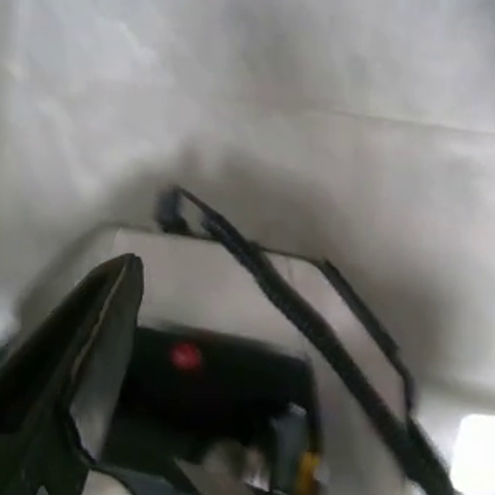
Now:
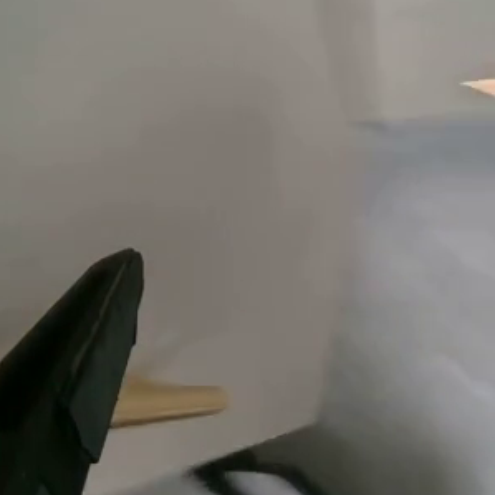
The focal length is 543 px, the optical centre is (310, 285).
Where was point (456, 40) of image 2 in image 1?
out of view
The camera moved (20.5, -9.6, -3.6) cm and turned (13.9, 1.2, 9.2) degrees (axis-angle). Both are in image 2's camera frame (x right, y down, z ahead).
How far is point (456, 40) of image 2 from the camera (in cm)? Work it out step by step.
In image 1: out of view, so can't triangulate
Depth by eye ≈ 52.1 cm
